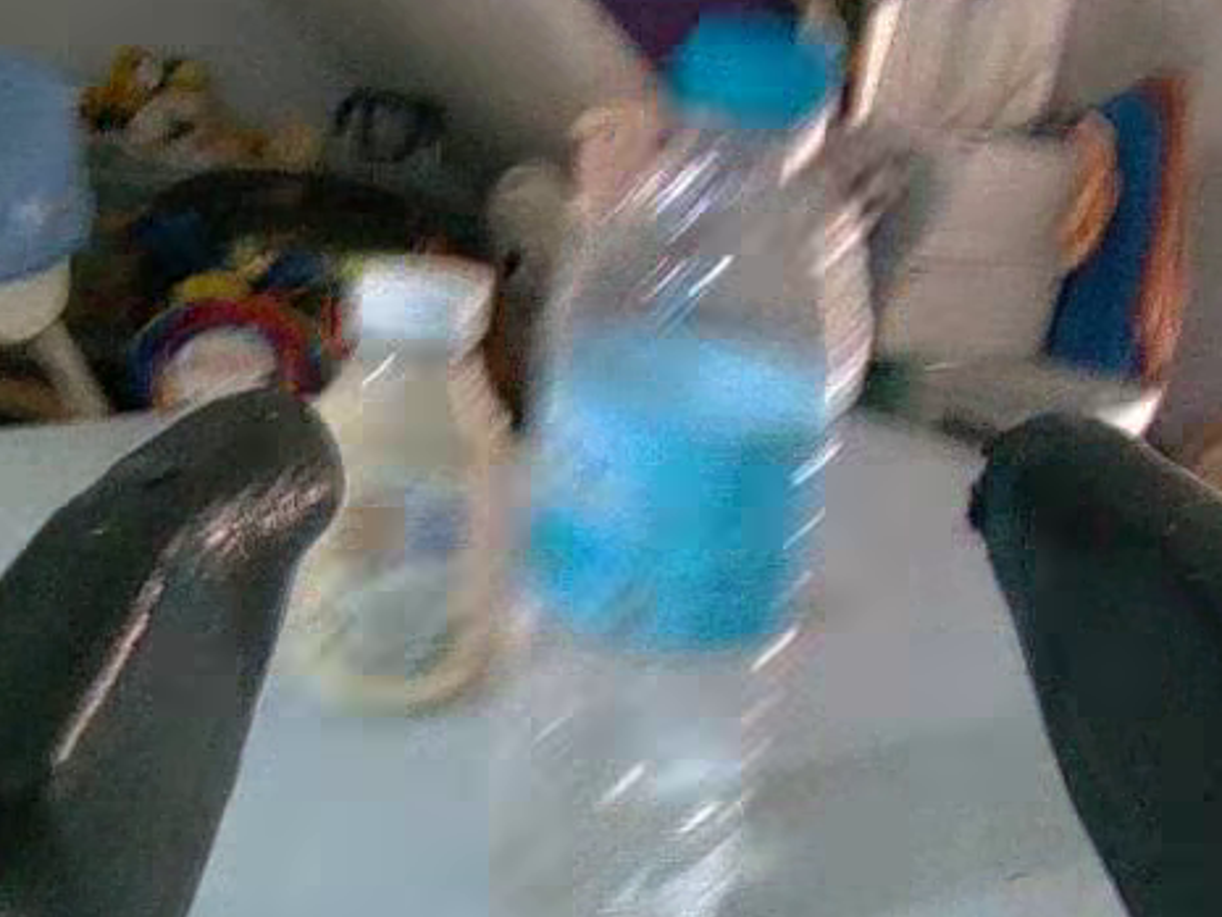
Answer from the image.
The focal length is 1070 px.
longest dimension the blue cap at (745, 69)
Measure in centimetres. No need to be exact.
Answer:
4 centimetres.
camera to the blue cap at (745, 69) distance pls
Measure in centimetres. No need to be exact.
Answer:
21 centimetres.
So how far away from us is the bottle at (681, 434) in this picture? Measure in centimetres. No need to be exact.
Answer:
21 centimetres.
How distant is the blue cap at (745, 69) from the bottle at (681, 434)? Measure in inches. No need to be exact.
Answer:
3 inches.
